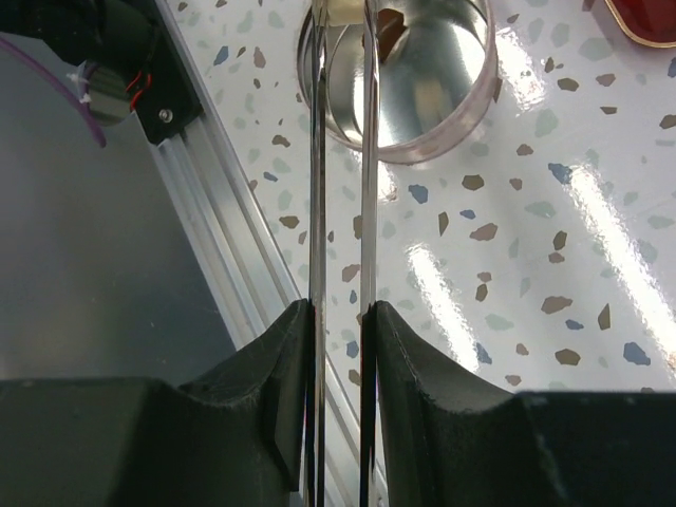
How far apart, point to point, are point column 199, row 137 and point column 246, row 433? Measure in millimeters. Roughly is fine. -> 411 mm
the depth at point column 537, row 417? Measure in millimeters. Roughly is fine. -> 33 mm
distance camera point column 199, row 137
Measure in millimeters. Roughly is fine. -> 413 mm
